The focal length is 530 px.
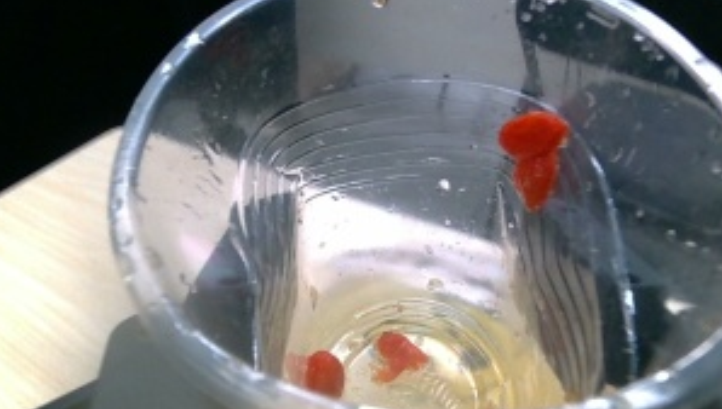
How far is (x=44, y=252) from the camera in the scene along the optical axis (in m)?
0.482

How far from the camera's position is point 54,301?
43.5cm

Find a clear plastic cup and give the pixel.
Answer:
(444, 214)

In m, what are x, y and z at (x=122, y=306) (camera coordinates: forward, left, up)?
(0.426, 0.193, -0.082)

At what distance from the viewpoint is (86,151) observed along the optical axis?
621mm

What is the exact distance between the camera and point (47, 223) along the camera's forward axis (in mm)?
516

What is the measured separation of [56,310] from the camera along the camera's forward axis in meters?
0.426

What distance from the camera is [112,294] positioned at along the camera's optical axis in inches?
17.24

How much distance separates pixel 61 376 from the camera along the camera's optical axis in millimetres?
377

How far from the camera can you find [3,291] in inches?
17.61
